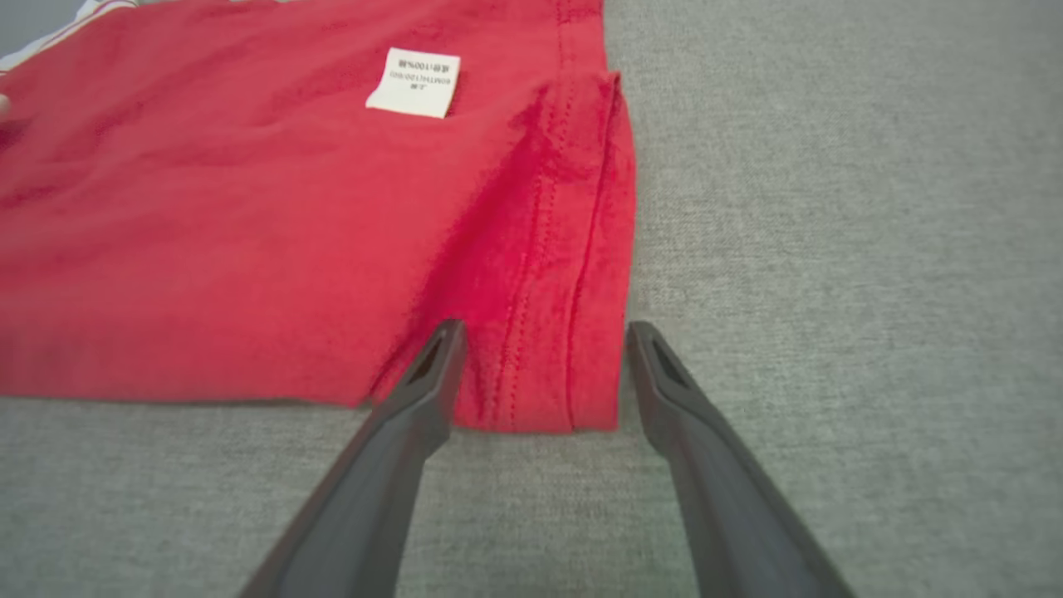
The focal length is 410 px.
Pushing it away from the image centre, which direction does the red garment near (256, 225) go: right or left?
left
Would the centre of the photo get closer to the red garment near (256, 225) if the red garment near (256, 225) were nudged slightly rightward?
yes
